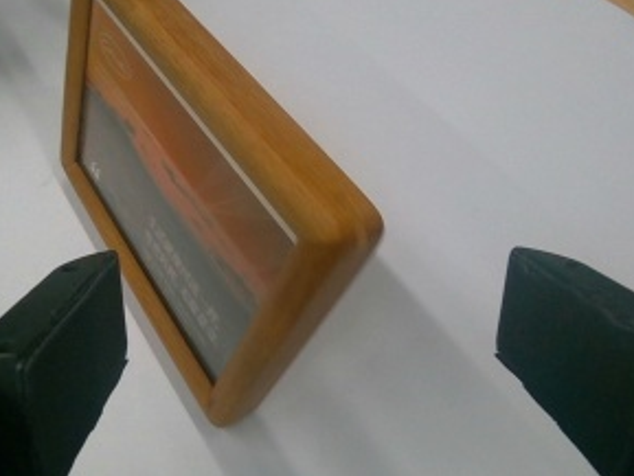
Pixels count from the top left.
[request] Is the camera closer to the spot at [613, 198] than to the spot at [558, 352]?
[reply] No.
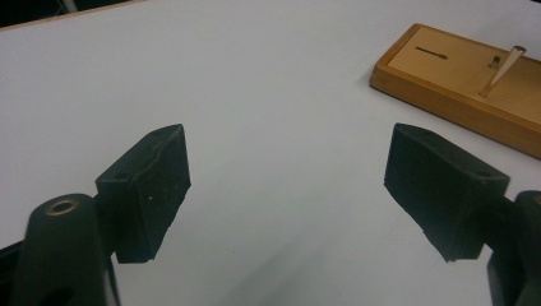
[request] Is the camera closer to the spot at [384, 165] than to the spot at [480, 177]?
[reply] No.
